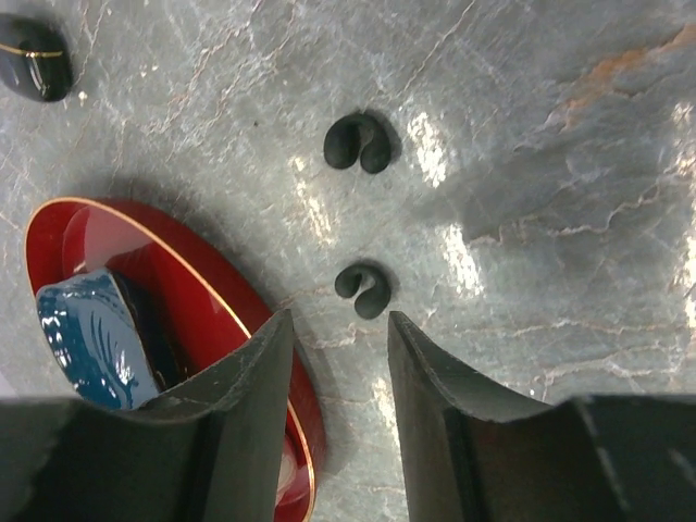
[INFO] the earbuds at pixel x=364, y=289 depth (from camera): 20.4 centimetres.
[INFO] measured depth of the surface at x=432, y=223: 17.1 centimetres.
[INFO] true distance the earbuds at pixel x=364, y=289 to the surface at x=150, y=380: 18.2 centimetres.
